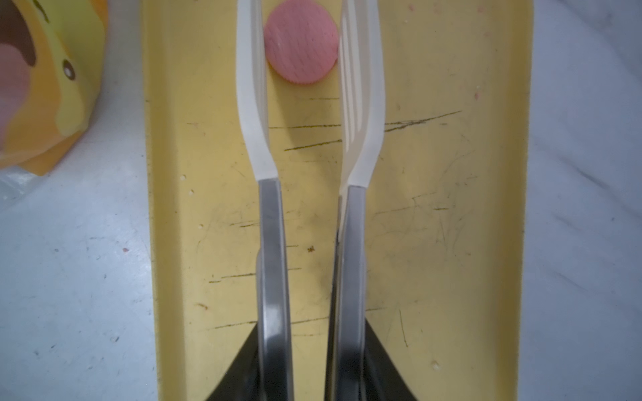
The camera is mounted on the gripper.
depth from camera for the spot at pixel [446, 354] ~6.0 inches
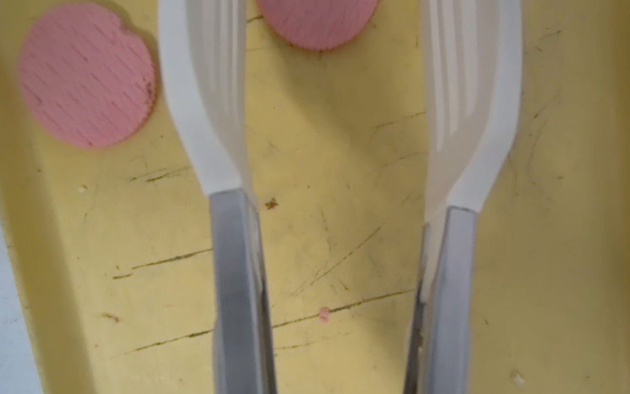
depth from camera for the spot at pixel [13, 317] ~5.8 inches
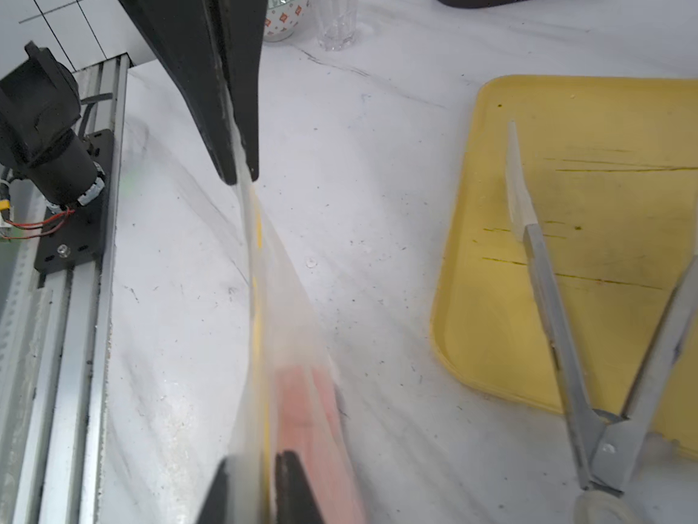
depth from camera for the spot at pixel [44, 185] ~13.5 inches
